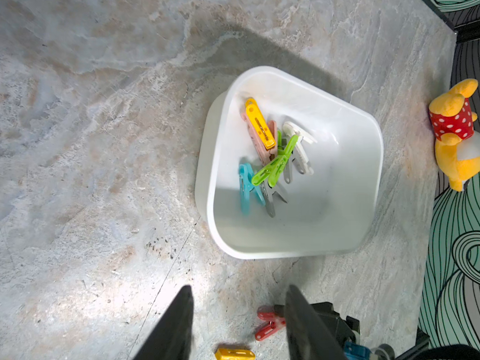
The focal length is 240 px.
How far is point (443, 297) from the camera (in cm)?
60.6
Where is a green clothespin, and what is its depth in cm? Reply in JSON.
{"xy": [270, 172], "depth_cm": 27.9}
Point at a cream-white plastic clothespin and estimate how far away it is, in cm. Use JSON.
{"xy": [291, 130], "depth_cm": 30.2}
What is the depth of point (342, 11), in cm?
35.6
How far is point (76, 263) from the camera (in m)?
0.205
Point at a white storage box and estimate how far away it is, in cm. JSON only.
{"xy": [322, 223], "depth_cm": 35.5}
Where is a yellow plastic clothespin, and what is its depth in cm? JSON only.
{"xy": [252, 109], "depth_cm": 25.6}
